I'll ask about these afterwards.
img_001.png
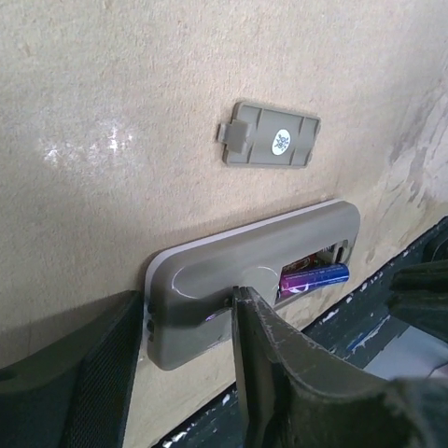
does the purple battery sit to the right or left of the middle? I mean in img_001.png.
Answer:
right
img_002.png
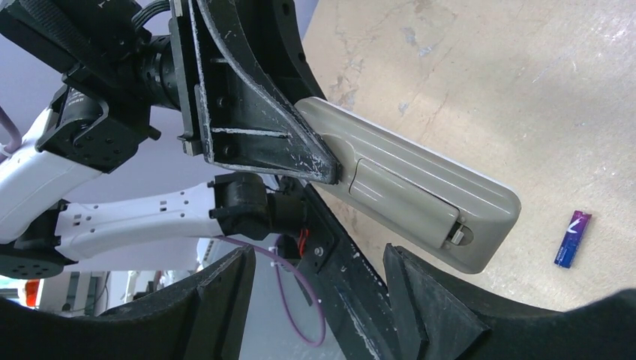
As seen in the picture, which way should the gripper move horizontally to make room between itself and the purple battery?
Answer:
left
